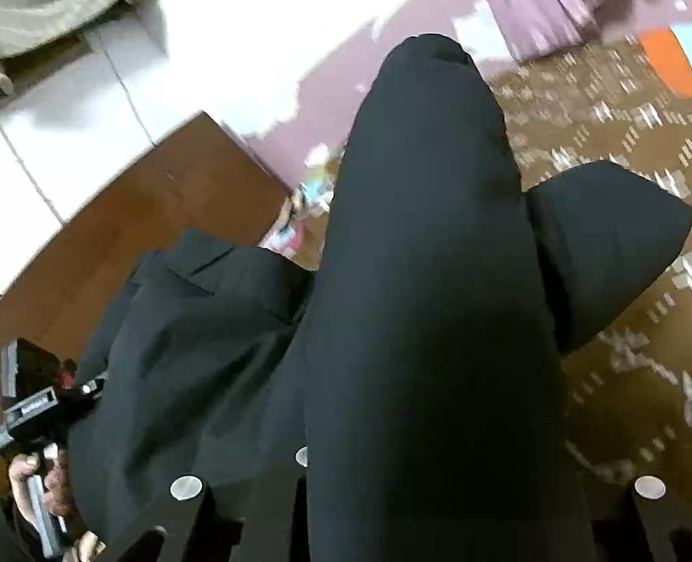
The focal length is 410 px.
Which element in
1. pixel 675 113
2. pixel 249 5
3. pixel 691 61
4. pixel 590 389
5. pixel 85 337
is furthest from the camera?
pixel 249 5

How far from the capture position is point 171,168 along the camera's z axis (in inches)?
46.98

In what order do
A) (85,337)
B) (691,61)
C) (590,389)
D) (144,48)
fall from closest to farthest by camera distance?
(590,389)
(691,61)
(85,337)
(144,48)

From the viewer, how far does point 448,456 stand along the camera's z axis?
0.202 ft

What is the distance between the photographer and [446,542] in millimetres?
54

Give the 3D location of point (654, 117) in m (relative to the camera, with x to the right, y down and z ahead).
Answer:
(0.290, -0.160, 0.288)

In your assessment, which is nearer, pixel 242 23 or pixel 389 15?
pixel 389 15

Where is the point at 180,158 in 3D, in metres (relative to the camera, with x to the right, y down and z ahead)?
(-0.550, -0.385, 1.218)

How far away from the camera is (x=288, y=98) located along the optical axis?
1.243m

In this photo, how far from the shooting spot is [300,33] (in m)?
1.054

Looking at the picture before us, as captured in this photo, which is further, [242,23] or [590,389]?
[242,23]

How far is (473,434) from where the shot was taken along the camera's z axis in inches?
2.49

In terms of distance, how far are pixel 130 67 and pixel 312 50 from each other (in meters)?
0.688

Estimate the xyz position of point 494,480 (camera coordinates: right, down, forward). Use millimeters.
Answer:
(23, 34, 59)

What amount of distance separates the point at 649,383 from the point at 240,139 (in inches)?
59.56

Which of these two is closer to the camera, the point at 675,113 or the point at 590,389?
the point at 590,389

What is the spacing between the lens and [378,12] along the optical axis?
919 millimetres

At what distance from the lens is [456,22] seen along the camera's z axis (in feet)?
2.800

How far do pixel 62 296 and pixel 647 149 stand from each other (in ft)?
3.950

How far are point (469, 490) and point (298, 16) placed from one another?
1.259 metres

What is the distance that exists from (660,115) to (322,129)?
1.114 meters

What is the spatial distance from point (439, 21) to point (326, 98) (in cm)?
43.9

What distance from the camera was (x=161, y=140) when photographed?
1.192m
